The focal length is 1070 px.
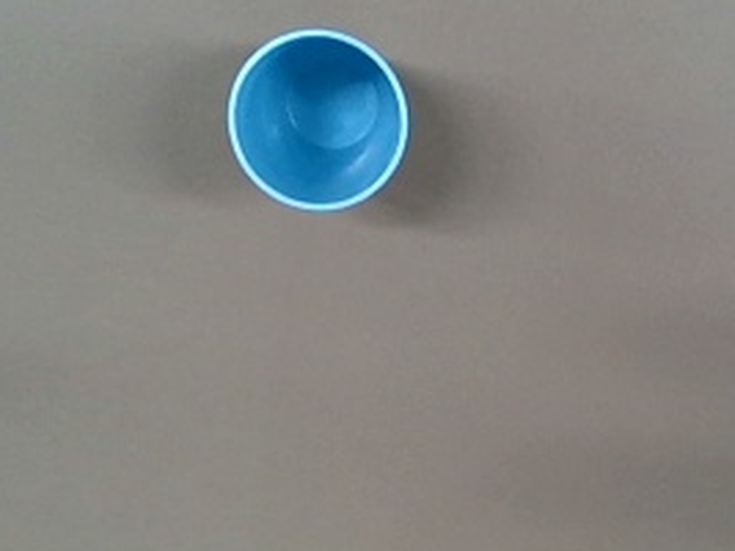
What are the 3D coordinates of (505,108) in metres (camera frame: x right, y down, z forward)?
(0.075, -0.089, 0.569)

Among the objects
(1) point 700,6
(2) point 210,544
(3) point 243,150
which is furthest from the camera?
(2) point 210,544

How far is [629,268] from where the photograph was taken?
584mm

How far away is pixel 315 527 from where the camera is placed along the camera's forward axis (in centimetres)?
63.1

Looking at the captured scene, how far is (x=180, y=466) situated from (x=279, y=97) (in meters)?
0.222

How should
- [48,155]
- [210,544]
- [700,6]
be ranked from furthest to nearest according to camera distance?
[210,544]
[48,155]
[700,6]

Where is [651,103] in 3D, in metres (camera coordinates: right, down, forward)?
(0.153, -0.093, 0.563)

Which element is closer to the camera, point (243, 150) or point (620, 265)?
point (243, 150)

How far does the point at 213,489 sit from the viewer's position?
2.064 ft

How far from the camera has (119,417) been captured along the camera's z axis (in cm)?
62.3

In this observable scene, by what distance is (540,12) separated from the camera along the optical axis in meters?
0.556

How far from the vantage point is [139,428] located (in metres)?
0.623

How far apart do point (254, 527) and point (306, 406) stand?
8.2cm

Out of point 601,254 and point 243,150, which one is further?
point 601,254

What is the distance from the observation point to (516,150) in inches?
22.57

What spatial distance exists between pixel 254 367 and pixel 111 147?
143 millimetres

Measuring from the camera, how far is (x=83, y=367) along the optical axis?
617mm

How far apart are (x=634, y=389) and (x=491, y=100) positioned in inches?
7.24

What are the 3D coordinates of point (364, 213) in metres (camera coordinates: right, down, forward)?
(0.000, -0.034, 0.587)

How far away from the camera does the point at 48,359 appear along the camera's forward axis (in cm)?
61.7

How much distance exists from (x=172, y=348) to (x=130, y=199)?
0.086m

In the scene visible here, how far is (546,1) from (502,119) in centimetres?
6.6

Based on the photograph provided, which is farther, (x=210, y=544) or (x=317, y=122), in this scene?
(x=210, y=544)
